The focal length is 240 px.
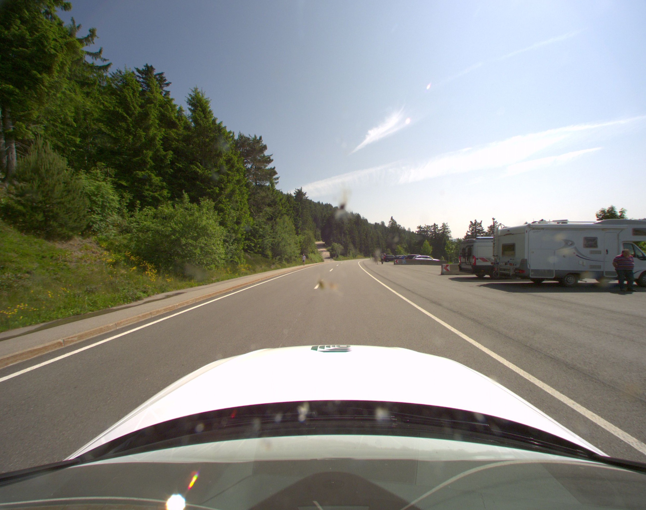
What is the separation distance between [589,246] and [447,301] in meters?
10.2

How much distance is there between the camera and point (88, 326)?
512 centimetres

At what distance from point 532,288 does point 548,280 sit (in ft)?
4.65

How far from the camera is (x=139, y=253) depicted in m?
12.8

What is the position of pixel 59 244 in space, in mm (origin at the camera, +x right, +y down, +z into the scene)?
(-10951, -384, 9888)

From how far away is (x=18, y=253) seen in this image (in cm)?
752

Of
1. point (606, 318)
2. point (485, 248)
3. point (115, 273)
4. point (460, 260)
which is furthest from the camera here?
point (460, 260)

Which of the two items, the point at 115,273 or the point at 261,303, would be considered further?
the point at 115,273

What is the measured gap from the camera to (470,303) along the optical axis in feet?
24.4

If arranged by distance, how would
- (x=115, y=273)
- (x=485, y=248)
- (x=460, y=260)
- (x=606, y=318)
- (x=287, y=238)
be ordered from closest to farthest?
(x=606, y=318)
(x=115, y=273)
(x=485, y=248)
(x=460, y=260)
(x=287, y=238)

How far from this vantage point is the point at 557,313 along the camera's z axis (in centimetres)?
613

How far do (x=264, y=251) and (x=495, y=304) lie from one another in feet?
89.0

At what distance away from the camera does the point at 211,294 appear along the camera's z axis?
9.44 m

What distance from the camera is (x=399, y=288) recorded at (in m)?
11.0

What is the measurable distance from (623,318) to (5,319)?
46.9 ft

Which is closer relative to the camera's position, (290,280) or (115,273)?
(115,273)

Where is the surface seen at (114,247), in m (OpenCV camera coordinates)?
(-10.46, -0.29, 11.88)

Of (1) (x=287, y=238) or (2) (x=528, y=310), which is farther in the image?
(1) (x=287, y=238)

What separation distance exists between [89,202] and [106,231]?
3.01 meters

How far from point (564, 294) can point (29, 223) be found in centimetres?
2022

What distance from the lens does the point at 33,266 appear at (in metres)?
7.51

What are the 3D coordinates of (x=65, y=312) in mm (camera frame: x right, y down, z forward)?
(-7217, 1598, 6654)

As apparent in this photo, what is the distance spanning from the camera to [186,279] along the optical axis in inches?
524
